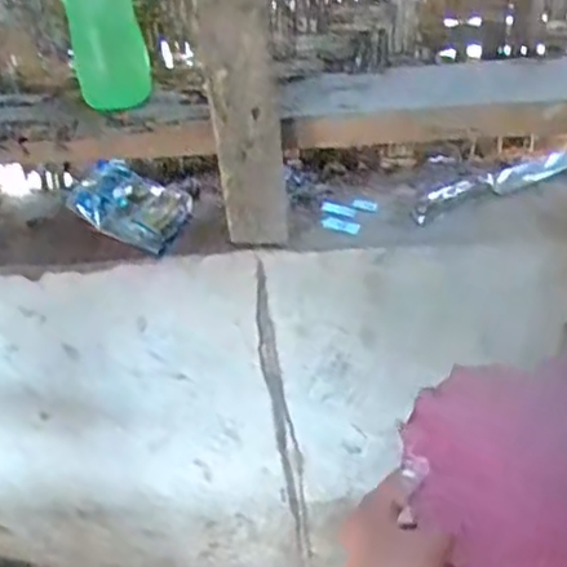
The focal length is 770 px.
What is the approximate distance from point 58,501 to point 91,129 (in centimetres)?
60.1

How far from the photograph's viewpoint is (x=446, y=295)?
32.11 inches

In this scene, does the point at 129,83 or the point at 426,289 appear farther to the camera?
the point at 426,289

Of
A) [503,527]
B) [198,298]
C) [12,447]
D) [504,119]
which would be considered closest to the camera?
[503,527]

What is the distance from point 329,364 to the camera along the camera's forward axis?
881 millimetres

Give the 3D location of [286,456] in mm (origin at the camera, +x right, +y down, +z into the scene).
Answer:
(3, 221, 1008)

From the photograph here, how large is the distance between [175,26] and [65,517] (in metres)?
0.736

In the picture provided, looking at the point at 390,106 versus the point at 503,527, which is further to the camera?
the point at 390,106

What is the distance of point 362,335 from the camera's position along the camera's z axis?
85.0 cm

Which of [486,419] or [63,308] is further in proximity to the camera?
[63,308]

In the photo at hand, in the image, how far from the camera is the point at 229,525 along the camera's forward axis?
114.9 centimetres

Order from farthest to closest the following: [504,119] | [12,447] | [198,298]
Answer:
[12,447] > [198,298] > [504,119]

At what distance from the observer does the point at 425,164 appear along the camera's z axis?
0.849 m

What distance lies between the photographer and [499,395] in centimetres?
65.8

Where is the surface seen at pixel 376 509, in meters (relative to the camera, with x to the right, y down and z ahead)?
(0.058, 0.142, 0.502)

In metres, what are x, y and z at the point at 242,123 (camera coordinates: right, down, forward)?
(-0.035, -0.137, 0.653)

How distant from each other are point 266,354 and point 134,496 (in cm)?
36.1

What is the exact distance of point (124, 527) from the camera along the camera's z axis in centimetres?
114.5

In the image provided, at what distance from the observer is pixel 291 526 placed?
1.154 m

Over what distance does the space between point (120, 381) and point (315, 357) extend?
0.764 ft

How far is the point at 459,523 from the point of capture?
538 millimetres

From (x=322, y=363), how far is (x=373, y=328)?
0.244 feet

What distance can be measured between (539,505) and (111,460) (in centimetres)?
61.3
